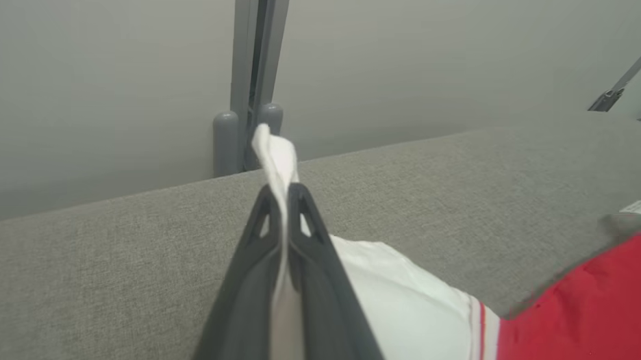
Q1. Give me the depth of pixel [631, 164]. (Unit: cm) Round it. Reply in plain English.
A1. 43 cm from the camera.

Q2. pixel [479, 211] vs pixel [131, 315], which is further away
Reply in plain English.
A2. Pixel [479, 211] is farther.

Q3. For this image, determine the depth of pixel [19, 54]. (Unit: cm) Round it. Reply in plain English.
A3. 26 cm.

Q4. i need the depth for pixel [476, 209]
(Unit: cm) Round it. Reply in plain English.
A4. Its depth is about 29 cm.

